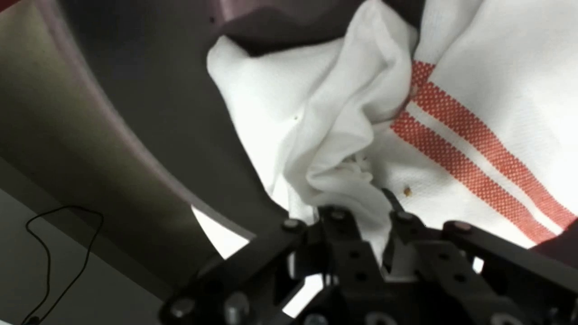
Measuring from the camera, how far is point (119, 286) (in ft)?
6.01

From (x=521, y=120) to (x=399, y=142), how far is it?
0.180 feet

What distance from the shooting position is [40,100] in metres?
1.30

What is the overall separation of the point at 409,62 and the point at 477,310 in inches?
4.11

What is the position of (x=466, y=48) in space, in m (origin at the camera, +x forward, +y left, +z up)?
(0.145, -0.077, 0.050)

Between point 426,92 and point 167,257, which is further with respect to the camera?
point 167,257

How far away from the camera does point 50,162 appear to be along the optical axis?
1.53m

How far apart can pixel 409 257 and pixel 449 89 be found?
83 millimetres

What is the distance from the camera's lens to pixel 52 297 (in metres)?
1.47

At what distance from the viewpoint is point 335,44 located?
0.15 m

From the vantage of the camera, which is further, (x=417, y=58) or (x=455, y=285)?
(x=417, y=58)

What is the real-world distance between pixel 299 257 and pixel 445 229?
55 mm

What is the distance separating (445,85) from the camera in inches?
5.85

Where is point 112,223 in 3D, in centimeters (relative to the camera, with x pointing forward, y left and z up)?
(182.2, 97.1, -33.1)

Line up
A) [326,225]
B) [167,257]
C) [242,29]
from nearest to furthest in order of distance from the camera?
[326,225] < [242,29] < [167,257]

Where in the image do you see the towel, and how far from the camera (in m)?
(343, 117), 0.146 m

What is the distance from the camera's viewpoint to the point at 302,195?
0.15m

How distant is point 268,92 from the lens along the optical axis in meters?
0.15
